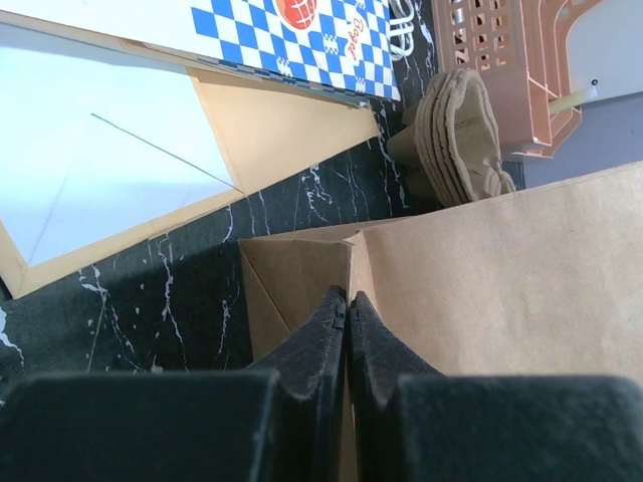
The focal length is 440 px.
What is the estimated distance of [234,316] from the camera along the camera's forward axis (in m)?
0.23

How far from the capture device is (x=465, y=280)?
0.18m

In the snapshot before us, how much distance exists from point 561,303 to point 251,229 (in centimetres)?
16.3

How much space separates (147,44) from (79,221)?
0.243ft

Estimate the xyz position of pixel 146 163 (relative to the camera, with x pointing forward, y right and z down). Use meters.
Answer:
(0.195, -0.076, -0.034)

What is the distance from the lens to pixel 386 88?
30.7 centimetres

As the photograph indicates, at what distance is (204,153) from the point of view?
216mm

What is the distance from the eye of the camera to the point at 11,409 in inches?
1.32

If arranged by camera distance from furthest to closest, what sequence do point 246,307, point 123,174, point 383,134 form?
point 383,134 → point 246,307 → point 123,174

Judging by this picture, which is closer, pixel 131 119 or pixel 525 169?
pixel 131 119

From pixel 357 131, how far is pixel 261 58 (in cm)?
12.2

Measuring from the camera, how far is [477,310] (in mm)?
181

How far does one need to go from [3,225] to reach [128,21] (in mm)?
87

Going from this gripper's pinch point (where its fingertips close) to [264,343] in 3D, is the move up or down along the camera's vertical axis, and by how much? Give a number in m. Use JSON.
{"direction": "down", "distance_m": 0.034}

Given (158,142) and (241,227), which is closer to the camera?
(158,142)

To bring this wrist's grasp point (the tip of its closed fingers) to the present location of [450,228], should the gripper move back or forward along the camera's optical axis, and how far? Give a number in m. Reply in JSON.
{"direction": "forward", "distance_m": 0.031}

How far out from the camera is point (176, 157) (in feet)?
0.68

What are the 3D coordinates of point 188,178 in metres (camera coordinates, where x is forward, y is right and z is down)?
(0.209, -0.062, -0.029)

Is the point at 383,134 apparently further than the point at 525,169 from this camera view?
No

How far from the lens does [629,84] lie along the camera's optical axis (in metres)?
0.58

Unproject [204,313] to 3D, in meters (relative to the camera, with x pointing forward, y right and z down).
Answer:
(0.222, -0.058, 0.037)

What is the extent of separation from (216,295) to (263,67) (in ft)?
0.39

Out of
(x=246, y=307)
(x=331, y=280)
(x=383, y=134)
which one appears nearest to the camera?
(x=331, y=280)

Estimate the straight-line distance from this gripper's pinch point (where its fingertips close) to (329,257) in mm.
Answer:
18

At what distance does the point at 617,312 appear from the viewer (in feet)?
0.63

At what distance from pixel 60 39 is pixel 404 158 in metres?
0.25

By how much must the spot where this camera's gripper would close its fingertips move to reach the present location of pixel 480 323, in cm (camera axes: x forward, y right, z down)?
(3.2, 5.9, 1.6)
